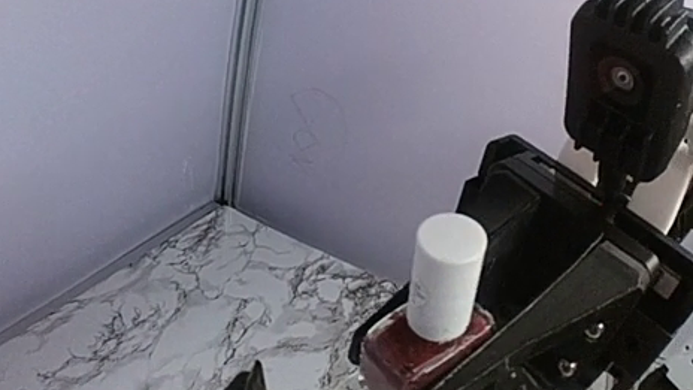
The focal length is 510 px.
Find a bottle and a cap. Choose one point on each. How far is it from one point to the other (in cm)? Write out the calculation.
Bottle: at (424, 338), depth: about 11.9 cm
Cap: at (451, 241), depth: about 10.7 cm
Difference in the image plane: about 2.8 cm
Depth difference = 11.9 - 10.7 = 1.2 cm
Distance = sqrt(difference in the image plane^2 + depth difference^2) = sqrt(2.8^2 + 1.2^2) = 3.0 cm
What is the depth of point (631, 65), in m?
0.12
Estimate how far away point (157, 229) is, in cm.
76.4
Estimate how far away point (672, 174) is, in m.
0.15
